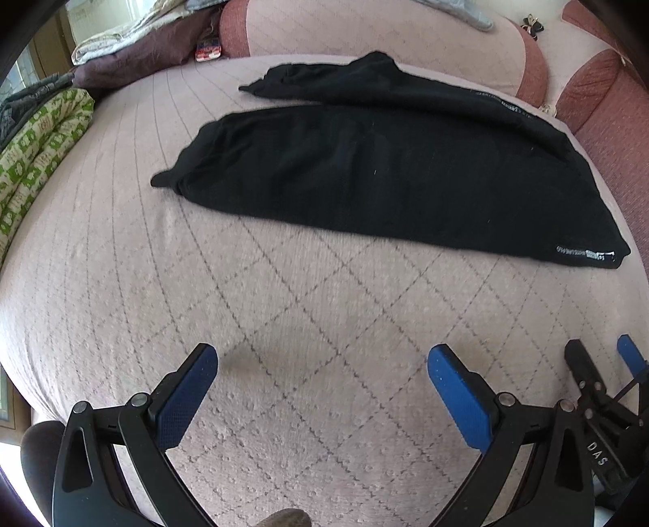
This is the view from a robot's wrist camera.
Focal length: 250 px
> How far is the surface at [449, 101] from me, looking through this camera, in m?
Roughly 0.197 metres.
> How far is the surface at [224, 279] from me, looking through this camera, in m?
Roughly 0.136 metres.
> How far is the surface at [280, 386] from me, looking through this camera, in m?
Roughly 0.110 metres.
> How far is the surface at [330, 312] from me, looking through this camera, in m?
Roughly 0.128 metres.
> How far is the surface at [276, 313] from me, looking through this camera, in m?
Roughly 0.127 metres.
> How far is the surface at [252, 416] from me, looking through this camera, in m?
Roughly 0.102 metres.
